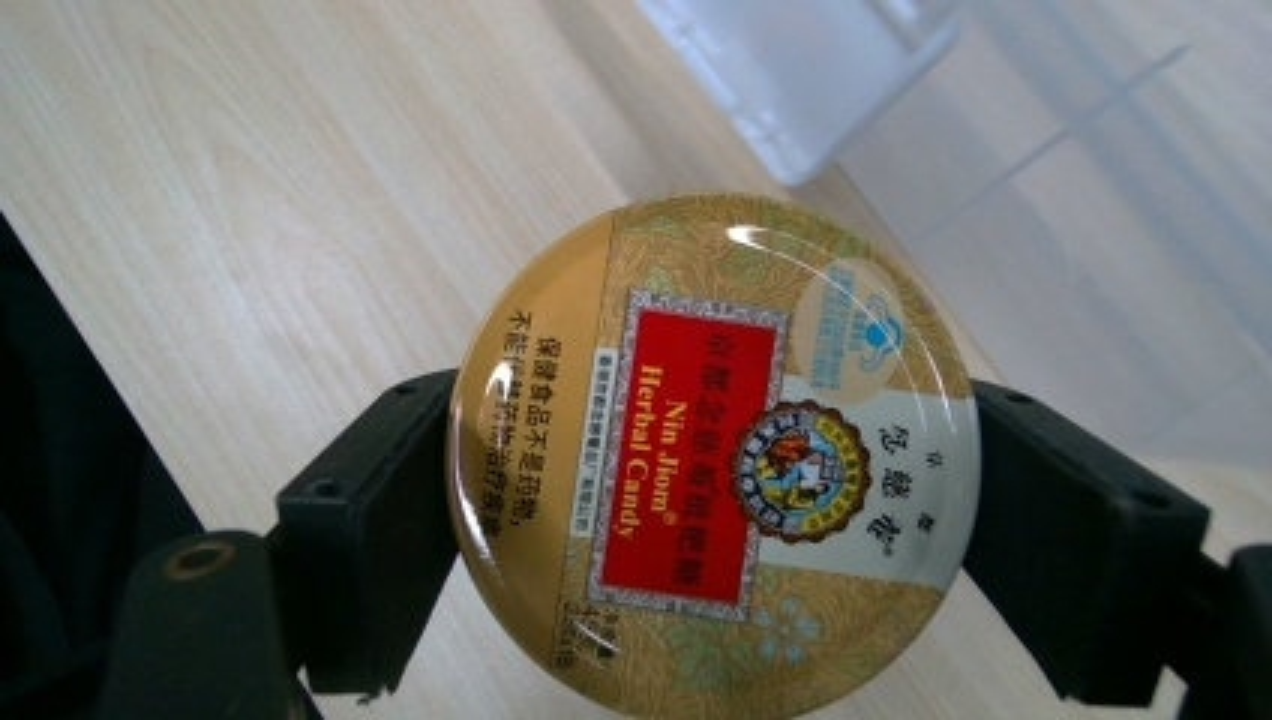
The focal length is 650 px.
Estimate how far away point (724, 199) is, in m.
0.073
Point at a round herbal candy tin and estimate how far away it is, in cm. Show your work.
Pixel: (718, 442)
Endpoints: (451, 456), (976, 456)
Apparent size = 976 − 451 = 525 px
Actual size ≈ 5.9 cm
Distance from the camera = focal length × actual size ÷ apparent size = 650 × 5.9 ÷ 525 = 7.3 cm
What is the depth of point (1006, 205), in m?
0.208
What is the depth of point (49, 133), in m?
0.217
